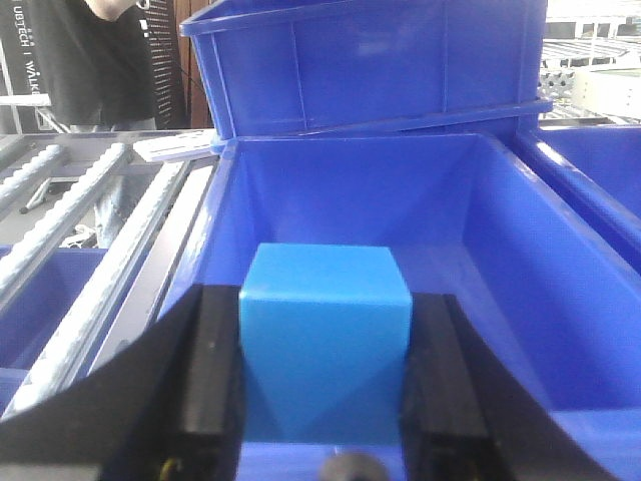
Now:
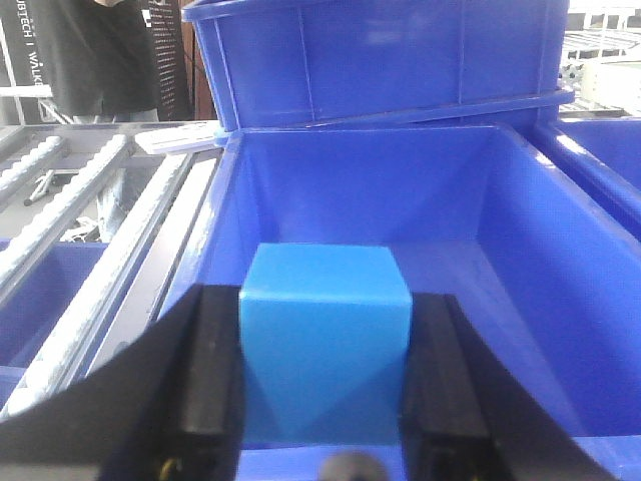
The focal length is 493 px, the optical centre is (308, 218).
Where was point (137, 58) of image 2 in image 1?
[135, 68]
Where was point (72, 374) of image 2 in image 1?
[75, 372]
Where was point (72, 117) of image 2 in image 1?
[70, 126]
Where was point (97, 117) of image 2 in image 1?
[96, 126]
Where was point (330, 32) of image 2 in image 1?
[321, 45]
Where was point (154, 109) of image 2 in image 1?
[152, 118]
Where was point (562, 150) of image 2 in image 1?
[540, 157]
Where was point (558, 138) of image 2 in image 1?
[537, 146]
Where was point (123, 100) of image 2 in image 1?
[121, 109]
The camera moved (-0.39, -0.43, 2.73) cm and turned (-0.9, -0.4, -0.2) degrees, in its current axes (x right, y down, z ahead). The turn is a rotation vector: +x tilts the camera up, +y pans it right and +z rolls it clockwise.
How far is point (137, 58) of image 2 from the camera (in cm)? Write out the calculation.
Same point in image 1: (135, 68)
Lens distortion: small
With the camera's turn undone = (135, 68) rotated by (0.9, 0.4, 0.2) degrees = (139, 59)
Parallax in x = 139 − 137 = 2 px, too small to triangulate
Depth by eye ≈ 141.7 cm
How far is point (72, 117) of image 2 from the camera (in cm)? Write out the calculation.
Same point in image 1: (70, 126)
Lens distortion: small
With the camera's turn undone = (70, 126) rotated by (0.9, 0.4, 0.2) degrees = (74, 117)
Parallax in x = 74 − 72 = 2 px, too small to triangulate
Depth by eye ≈ 139.5 cm
